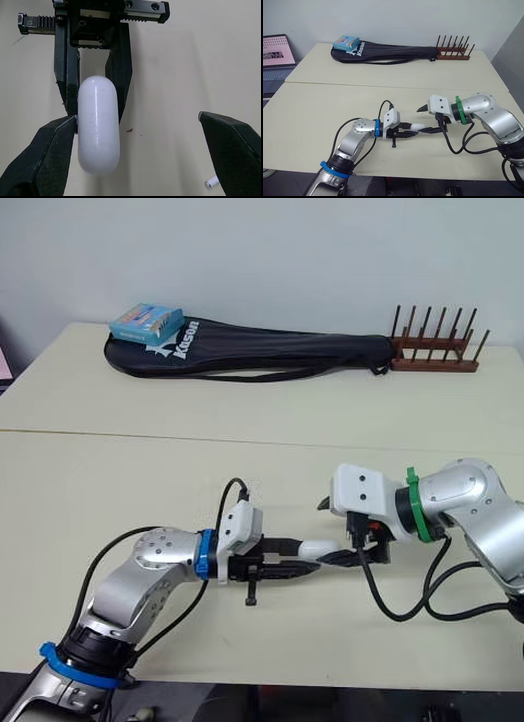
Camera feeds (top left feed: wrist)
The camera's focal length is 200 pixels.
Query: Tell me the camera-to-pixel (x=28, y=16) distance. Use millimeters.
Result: 123 millimetres
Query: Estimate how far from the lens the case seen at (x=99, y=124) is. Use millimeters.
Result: 93 millimetres
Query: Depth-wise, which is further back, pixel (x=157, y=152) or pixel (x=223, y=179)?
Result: pixel (x=157, y=152)
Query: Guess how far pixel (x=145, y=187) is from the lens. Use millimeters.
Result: 173 millimetres
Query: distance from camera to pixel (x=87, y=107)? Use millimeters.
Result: 97 millimetres
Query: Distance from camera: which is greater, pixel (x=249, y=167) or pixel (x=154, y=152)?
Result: pixel (x=154, y=152)
